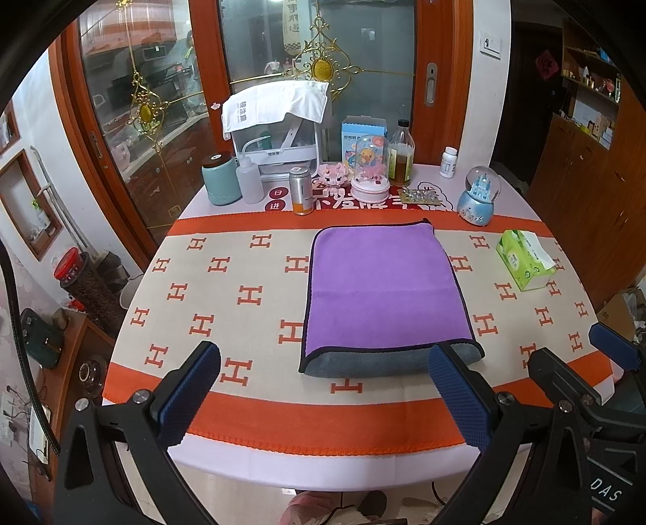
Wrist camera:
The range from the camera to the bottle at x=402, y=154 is 60.1 centimeters.
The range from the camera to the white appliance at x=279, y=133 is 61.5 centimeters.
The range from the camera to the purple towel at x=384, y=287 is 44.6 centimeters.
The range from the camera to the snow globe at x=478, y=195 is 51.5 centimeters.
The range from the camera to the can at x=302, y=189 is 55.8 centimeters.
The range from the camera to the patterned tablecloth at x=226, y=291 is 46.5 centimeters.
